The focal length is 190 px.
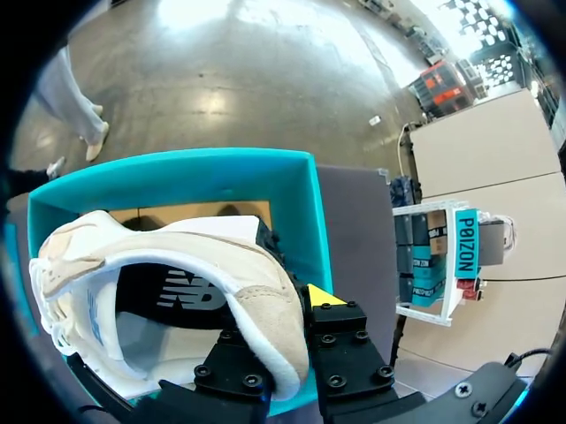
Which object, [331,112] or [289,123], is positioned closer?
[289,123]

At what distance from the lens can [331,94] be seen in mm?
1458

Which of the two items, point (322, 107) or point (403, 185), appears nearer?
point (403, 185)

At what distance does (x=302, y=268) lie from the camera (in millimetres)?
207

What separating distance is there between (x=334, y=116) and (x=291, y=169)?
5.057ft

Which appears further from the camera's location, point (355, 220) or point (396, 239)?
point (396, 239)

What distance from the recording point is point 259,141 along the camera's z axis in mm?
1124

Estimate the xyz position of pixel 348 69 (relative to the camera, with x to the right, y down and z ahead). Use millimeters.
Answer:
(635, -1793, 1660)

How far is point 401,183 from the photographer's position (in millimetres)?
1248

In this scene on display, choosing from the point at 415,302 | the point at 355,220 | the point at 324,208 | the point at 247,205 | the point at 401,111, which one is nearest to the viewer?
the point at 247,205

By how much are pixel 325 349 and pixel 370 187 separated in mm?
402

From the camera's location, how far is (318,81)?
4.663 ft

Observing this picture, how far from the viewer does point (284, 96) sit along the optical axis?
1243 millimetres

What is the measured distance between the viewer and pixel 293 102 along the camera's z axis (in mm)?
1270

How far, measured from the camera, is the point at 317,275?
0.18 metres

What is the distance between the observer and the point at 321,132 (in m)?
1.34

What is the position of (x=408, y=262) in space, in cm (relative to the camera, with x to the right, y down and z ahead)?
(80.9, 32.8, 113.4)

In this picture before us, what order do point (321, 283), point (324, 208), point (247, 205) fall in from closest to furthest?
1. point (321, 283)
2. point (247, 205)
3. point (324, 208)

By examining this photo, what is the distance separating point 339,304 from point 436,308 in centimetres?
139.4

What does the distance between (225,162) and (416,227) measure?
1.28m

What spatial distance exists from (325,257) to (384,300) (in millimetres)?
349

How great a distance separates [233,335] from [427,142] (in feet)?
7.60

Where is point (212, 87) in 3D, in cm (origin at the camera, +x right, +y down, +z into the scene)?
(-59.9, -93.7, 100.9)
